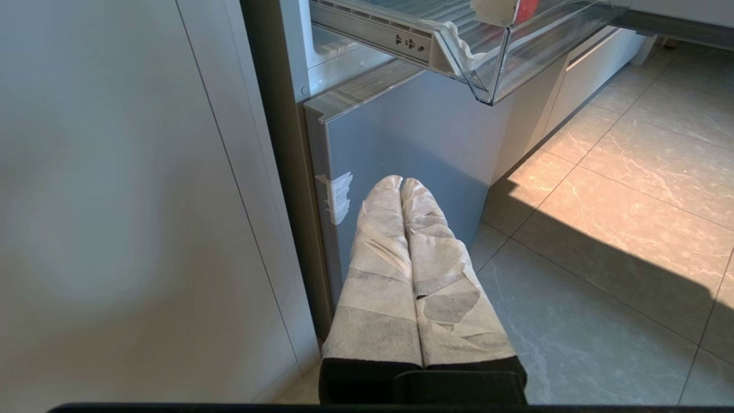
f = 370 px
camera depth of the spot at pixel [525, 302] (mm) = 1166
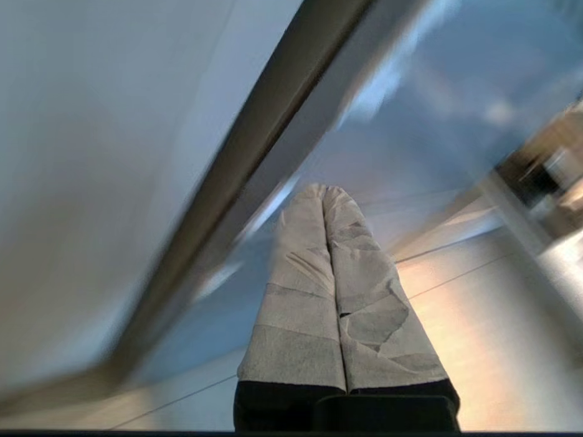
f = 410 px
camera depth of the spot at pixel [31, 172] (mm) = 363
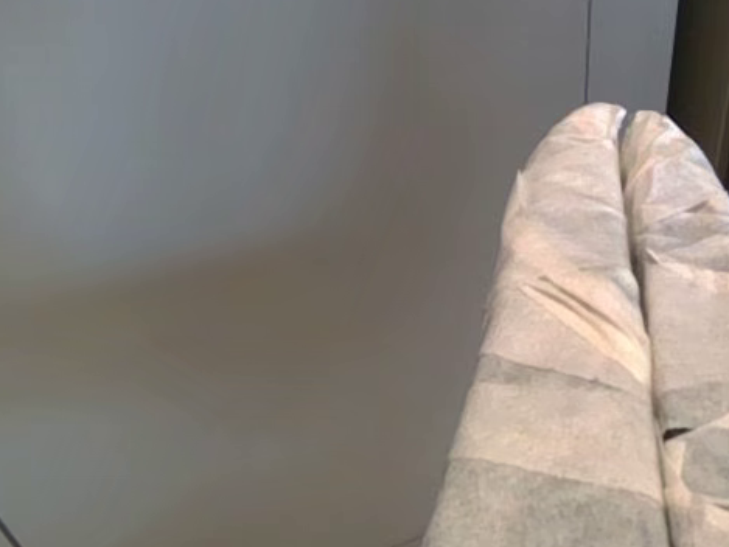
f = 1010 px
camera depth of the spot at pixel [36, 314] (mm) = 651
